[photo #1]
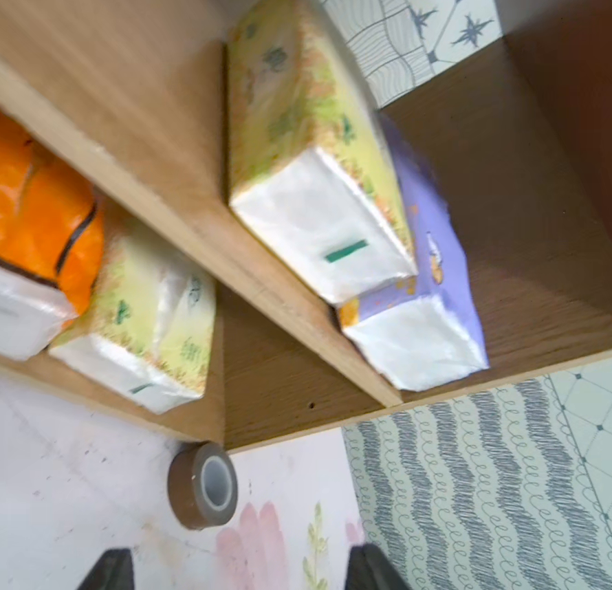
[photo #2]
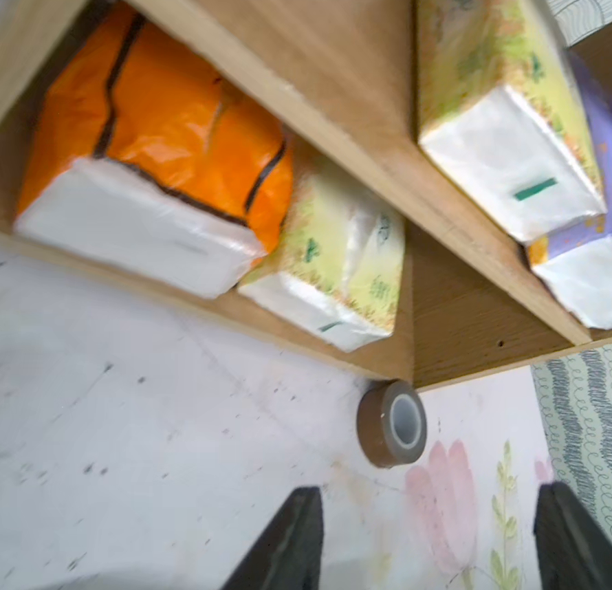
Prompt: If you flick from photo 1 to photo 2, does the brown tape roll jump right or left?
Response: Right.

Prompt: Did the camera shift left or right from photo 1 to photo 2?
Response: Left.

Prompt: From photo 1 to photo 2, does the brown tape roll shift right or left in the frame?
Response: Right.

